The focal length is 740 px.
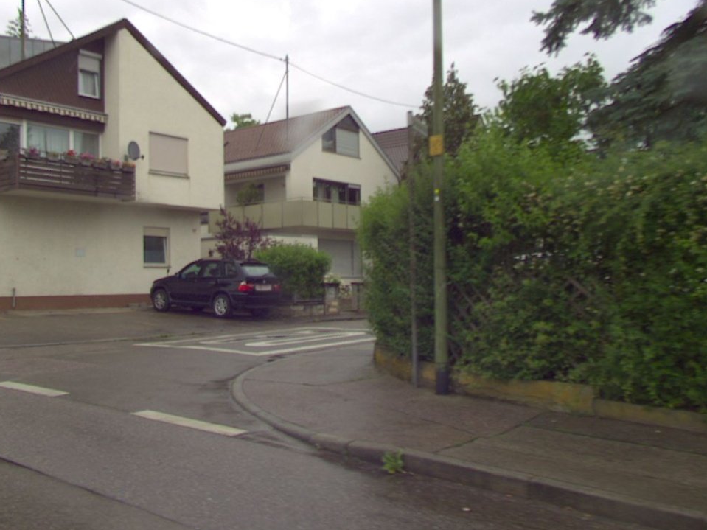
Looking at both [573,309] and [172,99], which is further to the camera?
[172,99]

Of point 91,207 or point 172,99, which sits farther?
point 172,99

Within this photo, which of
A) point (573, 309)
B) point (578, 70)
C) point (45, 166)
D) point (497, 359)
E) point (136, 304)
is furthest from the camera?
point (136, 304)

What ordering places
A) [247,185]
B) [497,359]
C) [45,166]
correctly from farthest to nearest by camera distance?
[247,185]
[45,166]
[497,359]

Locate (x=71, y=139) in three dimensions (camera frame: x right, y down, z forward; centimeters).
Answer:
(-923, -399, 2297)

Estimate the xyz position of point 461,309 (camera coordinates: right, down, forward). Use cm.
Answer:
(112, 46, 821)

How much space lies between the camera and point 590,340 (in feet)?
23.4

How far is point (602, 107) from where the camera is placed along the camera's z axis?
31.6 feet

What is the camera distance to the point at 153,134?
2450 centimetres

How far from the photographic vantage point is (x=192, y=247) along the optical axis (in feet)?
89.5

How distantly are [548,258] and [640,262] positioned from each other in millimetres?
902

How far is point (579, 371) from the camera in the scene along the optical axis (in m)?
7.15

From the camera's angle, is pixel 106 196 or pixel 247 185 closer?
pixel 106 196

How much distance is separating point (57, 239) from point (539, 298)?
61.7 feet

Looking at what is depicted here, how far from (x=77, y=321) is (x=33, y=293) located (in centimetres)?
243

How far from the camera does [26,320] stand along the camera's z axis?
1997 centimetres

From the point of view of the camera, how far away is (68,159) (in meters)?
20.7

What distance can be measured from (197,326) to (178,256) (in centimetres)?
711

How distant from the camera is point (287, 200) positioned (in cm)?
3431

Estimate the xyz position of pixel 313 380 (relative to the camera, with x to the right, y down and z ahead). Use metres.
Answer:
(-1.30, 3.53, 23.31)

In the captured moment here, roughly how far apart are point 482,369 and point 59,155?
63.1 feet

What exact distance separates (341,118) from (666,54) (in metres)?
27.9

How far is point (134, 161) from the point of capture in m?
23.4
